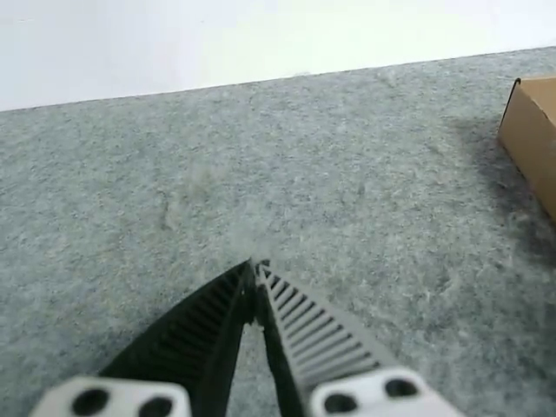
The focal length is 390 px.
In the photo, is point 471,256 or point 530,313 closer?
point 530,313

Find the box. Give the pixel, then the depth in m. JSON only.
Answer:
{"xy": [531, 129], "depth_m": 0.269}

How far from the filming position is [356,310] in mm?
217

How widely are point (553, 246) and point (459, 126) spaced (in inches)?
5.41

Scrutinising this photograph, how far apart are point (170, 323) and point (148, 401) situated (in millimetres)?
28

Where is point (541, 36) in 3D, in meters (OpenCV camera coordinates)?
(0.284, -0.186, 0.419)

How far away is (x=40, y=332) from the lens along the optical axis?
22.9 cm

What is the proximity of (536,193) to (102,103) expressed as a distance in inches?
16.39

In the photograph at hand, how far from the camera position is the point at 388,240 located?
0.252m

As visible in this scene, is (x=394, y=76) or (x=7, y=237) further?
(x=394, y=76)

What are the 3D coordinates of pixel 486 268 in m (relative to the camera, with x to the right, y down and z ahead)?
(0.121, 0.034, 0.229)

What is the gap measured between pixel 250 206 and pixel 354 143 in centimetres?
10.9

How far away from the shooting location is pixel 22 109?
17.53 inches

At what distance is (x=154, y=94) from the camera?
43.5cm

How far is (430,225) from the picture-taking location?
0.257m

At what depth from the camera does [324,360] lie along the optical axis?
0.085 meters

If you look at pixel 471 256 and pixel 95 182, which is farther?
pixel 95 182

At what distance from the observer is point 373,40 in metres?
0.415
